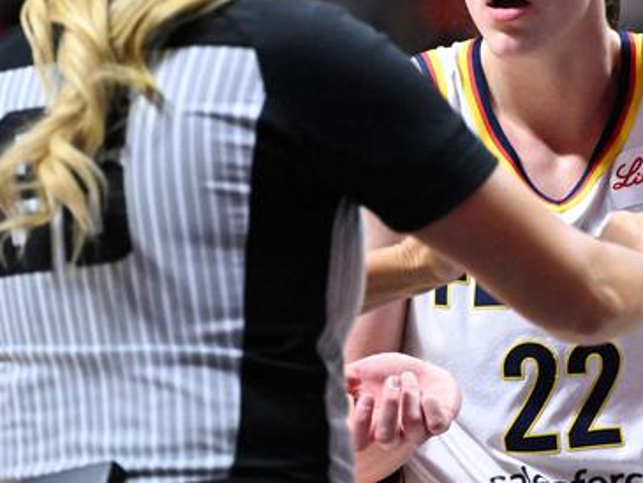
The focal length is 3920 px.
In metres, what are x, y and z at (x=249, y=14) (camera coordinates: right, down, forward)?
(-0.09, -0.28, 4.91)

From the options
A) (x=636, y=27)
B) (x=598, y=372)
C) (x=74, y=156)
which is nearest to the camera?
(x=74, y=156)

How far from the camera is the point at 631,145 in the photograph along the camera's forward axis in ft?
23.6

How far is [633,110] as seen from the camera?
726 cm

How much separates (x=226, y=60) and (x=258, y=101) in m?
0.08

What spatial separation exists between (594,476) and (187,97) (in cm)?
241

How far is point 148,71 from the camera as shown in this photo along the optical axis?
489 cm

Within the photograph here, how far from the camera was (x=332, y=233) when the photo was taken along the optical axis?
195 inches

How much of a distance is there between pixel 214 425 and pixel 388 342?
8.39ft

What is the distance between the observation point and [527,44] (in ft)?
23.2

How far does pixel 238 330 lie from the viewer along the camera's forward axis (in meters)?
4.82

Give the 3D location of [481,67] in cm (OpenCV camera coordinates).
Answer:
(31, -34, 759)

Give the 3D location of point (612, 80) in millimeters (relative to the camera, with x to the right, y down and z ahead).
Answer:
(549, -304, 7395)

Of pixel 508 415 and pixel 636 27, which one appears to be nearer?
pixel 508 415

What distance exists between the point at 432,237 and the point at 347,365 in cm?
137

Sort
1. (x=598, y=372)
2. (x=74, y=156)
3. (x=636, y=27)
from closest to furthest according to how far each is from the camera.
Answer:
1. (x=74, y=156)
2. (x=598, y=372)
3. (x=636, y=27)

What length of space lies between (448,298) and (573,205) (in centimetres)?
30

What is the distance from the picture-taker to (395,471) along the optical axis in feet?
23.7

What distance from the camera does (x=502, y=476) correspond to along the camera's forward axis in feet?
23.3

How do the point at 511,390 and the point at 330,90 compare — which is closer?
the point at 330,90

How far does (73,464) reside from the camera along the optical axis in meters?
4.80

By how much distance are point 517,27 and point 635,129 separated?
1.10 feet

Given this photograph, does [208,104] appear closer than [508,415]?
Yes
